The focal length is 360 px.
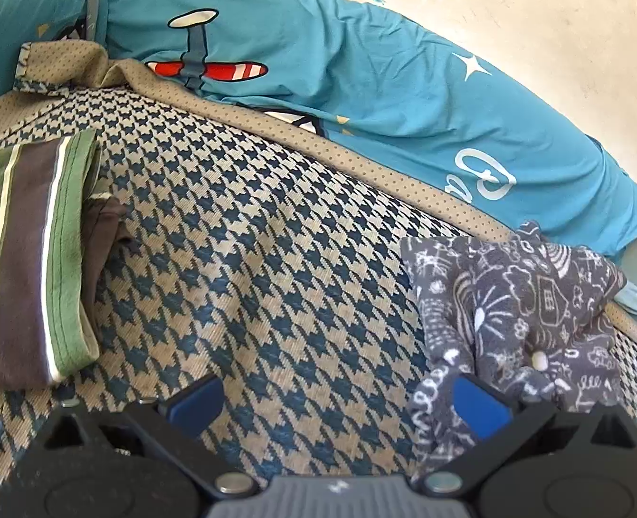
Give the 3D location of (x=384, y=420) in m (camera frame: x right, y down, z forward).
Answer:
(0.040, 0.098, 0.198)

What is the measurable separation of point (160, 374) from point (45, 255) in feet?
0.314

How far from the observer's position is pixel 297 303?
236 millimetres

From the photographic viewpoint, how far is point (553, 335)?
214 mm

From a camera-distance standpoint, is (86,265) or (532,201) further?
(532,201)

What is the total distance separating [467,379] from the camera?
11.5 cm

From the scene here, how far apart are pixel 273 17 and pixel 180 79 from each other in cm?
13.2

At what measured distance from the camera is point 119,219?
202mm

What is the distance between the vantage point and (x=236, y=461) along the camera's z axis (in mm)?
153

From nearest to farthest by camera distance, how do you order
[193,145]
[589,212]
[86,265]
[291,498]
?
1. [291,498]
2. [86,265]
3. [193,145]
4. [589,212]

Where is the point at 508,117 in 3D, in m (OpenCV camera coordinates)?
(0.210, -0.166, 0.336)

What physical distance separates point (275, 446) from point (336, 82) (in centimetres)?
34.6

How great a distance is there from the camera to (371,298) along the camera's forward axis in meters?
0.259

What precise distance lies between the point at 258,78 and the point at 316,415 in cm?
35.1

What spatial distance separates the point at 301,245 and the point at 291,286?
0.040m

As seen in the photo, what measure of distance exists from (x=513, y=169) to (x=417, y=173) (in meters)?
0.118

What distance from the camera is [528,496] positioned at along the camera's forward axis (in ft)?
0.146

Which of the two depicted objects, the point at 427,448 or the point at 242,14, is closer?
the point at 427,448

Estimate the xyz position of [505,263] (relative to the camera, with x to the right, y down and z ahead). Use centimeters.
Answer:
(13.6, 0.1, 23.3)

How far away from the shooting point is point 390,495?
0.051 meters

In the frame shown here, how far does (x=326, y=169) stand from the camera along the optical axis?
1.176 ft

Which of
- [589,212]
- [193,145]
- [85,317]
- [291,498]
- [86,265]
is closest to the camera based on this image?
[291,498]
